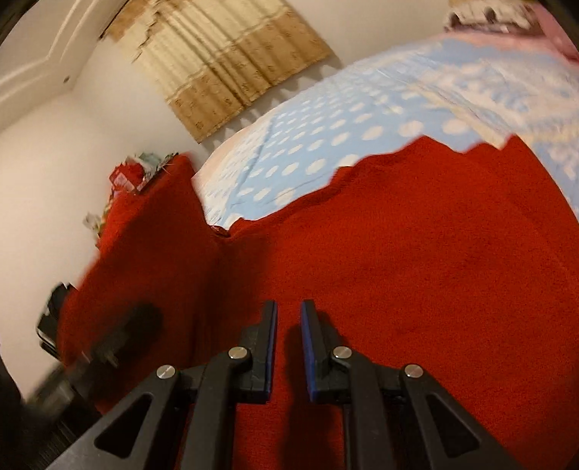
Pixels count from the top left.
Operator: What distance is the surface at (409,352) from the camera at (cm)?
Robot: 8.9 cm
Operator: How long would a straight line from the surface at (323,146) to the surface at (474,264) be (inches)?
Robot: 11.2 in
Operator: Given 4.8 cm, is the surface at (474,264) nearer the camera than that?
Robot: No
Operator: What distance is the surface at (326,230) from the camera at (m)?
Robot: 0.180 m
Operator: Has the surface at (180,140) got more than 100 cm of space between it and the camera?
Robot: Yes
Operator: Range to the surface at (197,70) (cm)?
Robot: 164.1 cm
